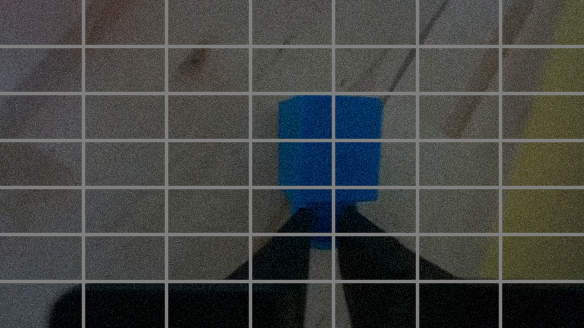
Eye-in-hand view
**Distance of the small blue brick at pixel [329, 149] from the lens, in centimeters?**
10.0

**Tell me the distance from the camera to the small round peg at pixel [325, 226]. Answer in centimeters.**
10.3

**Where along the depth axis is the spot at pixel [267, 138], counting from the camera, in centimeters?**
13.5

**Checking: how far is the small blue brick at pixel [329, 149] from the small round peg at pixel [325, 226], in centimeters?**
2.7

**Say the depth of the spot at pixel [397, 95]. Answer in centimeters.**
14.8

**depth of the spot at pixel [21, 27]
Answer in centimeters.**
11.9

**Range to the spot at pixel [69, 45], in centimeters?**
12.2

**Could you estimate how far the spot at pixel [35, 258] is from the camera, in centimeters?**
11.5

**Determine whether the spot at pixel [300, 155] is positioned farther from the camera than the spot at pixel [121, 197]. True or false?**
false

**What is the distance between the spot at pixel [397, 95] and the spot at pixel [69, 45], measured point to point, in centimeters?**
14.9

